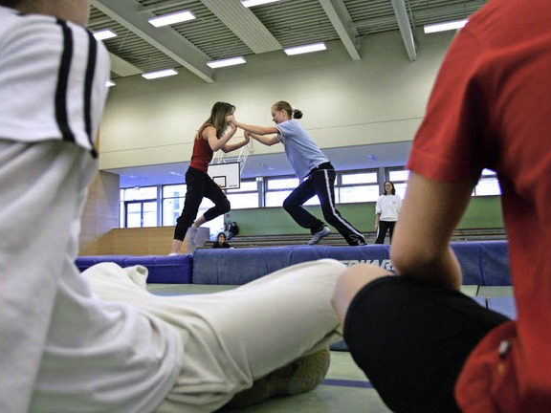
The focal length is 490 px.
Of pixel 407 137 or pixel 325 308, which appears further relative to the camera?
pixel 407 137

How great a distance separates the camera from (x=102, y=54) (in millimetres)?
650

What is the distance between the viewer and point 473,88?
558 millimetres

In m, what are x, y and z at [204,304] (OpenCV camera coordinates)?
(-0.14, 0.20, 0.99)

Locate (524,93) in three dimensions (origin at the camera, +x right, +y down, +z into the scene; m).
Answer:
(0.27, -0.12, 0.53)

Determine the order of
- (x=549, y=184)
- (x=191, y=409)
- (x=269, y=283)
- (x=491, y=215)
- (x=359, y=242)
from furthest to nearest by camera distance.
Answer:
(x=491, y=215) → (x=359, y=242) → (x=269, y=283) → (x=191, y=409) → (x=549, y=184)

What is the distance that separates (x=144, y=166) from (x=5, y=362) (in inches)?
518

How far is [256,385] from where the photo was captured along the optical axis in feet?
3.60

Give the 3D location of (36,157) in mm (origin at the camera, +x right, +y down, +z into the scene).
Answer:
(-289, -60, 597)

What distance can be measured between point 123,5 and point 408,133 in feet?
21.3

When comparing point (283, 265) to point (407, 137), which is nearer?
point (283, 265)

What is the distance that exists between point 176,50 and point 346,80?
399 cm

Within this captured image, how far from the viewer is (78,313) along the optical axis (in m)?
0.69

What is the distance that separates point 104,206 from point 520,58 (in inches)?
562

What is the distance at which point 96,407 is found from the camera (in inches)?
28.9

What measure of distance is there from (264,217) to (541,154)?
11.7 m

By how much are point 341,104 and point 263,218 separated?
3.36m

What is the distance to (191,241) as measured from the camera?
7.26 meters

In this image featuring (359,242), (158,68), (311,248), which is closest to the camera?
(311,248)

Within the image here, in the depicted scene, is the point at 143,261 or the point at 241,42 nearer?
the point at 143,261

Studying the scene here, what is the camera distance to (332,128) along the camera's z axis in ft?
37.7

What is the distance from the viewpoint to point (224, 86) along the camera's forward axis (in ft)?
41.0

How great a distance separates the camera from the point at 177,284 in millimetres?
4631
